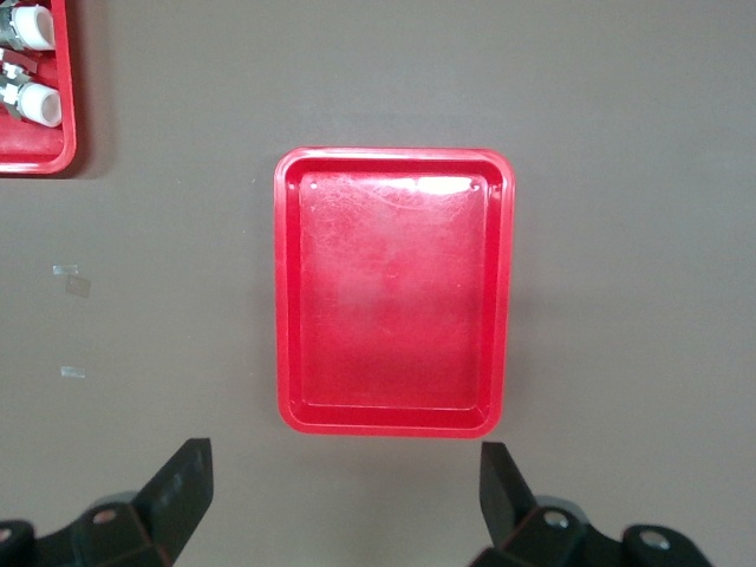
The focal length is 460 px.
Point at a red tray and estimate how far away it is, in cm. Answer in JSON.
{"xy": [395, 236], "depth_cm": 53.7}
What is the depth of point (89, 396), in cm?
58.4
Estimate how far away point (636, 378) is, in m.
0.552
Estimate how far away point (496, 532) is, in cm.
12.7
